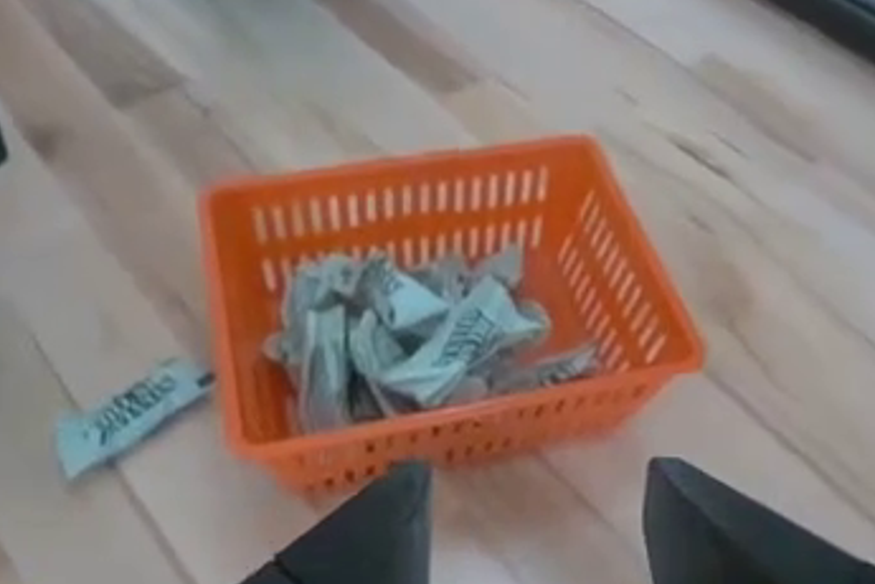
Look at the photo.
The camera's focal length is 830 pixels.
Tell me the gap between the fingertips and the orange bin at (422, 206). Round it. 23 cm
